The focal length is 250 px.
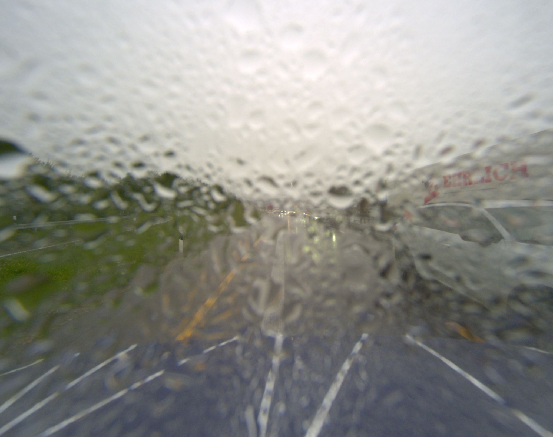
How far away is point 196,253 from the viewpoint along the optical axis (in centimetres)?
972

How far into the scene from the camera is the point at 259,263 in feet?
25.0

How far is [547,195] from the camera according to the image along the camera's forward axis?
797cm

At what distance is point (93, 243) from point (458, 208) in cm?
1808

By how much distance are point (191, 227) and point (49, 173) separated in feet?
53.0

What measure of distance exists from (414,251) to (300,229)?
49.4 feet

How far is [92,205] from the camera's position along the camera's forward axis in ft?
112

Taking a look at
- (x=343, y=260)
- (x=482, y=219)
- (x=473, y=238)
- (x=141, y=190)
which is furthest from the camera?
(x=141, y=190)

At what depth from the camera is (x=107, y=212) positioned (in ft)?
131

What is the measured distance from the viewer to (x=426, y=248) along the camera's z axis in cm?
405

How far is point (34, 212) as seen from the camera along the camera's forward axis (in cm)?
2320

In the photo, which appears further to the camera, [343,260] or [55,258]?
[55,258]

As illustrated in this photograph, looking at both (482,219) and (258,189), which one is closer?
(482,219)

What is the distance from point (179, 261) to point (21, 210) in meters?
22.9

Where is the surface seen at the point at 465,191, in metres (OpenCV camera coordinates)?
(9.16, -1.29, 11.63)

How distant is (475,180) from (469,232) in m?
8.77

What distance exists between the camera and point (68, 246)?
10811 mm

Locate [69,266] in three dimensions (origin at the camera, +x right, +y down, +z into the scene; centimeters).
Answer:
(-671, 155, 820)

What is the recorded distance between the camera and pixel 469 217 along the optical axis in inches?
152

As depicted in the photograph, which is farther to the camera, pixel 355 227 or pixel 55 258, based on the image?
pixel 355 227

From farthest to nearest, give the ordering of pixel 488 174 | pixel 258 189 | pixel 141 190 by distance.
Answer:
1. pixel 141 190
2. pixel 258 189
3. pixel 488 174

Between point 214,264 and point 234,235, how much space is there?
352 inches

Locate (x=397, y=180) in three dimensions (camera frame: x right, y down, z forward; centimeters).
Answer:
(936, -294, 1870)
